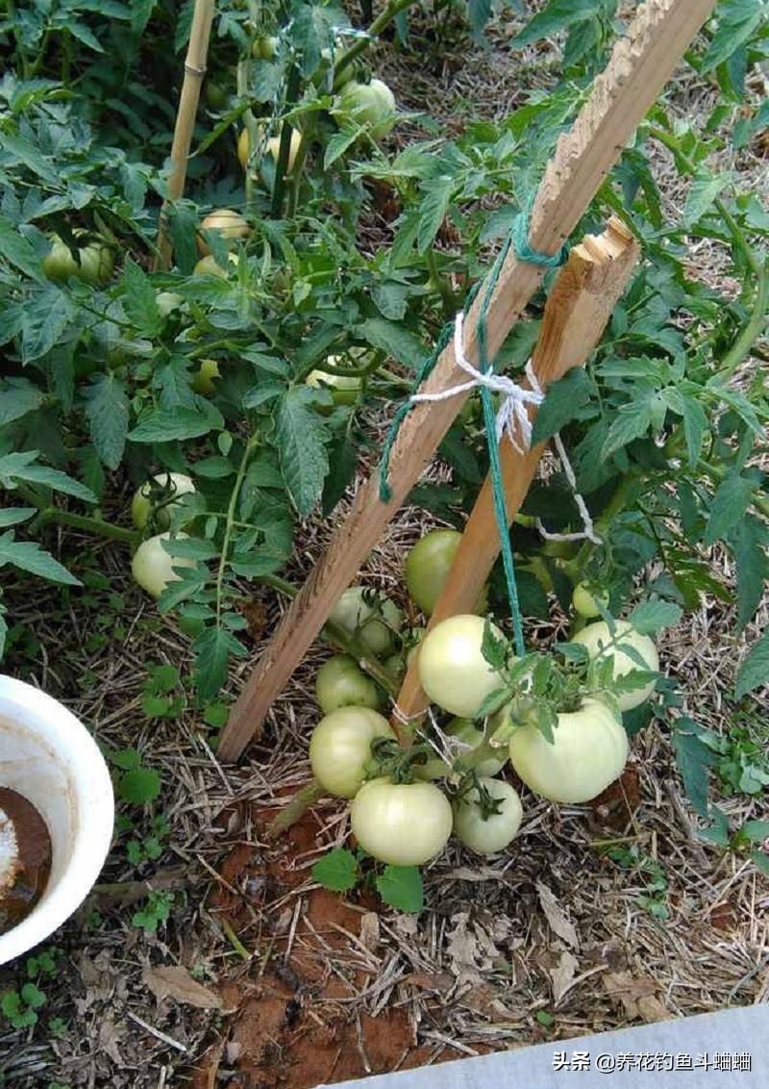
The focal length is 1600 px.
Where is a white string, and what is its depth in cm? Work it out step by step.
Position in the image: (513, 423)
Endpoints: (455, 319), (595, 542)
Size in the image = sqrt((595 - 455)^2 + (542 - 319)^2) = 263 px
Real size: about 16.8 cm
Depth = focal length * real size / size in the image = 1600 * 16.8 / 263 = 102.2 cm
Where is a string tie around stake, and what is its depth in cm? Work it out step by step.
Position in the image: (487, 386)
Endpoints: (517, 653), (533, 192)
Size in the image = sqrt((533 - 517)^2 + (653 - 192)^2) = 461 px
Real size: about 29.3 cm
Depth = focal length * real size / size in the image = 1600 * 29.3 / 461 = 101.7 cm
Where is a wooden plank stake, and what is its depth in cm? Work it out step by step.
Position in the image: (548, 365)
Endpoints: (396, 731), (618, 221)
Size in the image = sqrt((618 - 396)^2 + (731 - 221)^2) = 556 px
Real size: about 34.4 cm
Depth = focal length * real size / size in the image = 1600 * 34.4 / 556 = 99.0 cm
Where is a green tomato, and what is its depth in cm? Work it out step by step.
Position in the image: (572, 755)
Endpoints: (518, 774), (627, 735)
Size in the image = sqrt((627 - 518)^2 + (774 - 735)^2) = 116 px
Real size: about 7.1 cm
Depth = focal length * real size / size in the image = 1600 * 7.1 / 116 = 97.9 cm
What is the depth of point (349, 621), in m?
1.339
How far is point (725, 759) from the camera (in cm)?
147.2
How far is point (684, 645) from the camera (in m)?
1.549
